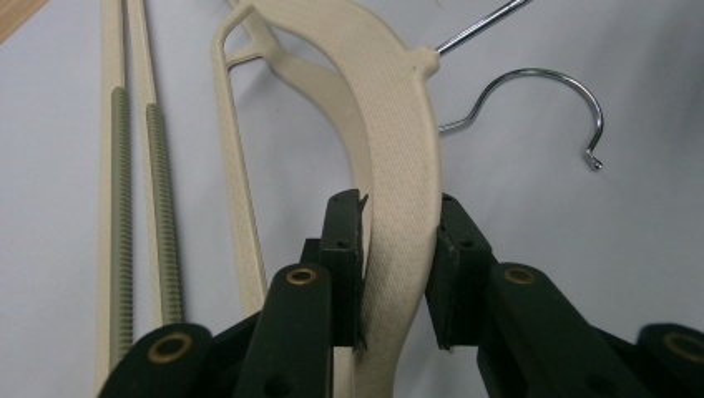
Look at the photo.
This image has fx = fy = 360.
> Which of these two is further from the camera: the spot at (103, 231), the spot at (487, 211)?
the spot at (103, 231)
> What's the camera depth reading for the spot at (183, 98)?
17.6 cm
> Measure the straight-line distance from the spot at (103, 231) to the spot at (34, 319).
4.2 cm
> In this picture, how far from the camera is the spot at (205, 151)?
16.2 cm
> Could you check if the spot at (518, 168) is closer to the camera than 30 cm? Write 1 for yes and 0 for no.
1
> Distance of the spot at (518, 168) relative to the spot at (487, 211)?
2.2 cm
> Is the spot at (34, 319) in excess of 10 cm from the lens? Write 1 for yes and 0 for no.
1
